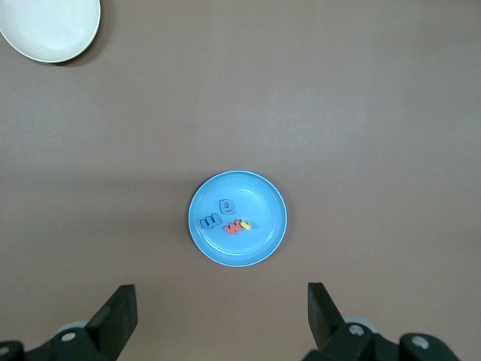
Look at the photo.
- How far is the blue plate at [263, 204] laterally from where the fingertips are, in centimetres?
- 5.8 centimetres right
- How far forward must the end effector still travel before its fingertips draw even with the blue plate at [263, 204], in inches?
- 17.1 inches
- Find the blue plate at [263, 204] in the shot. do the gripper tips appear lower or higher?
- lower
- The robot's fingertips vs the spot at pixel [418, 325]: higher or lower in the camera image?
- higher
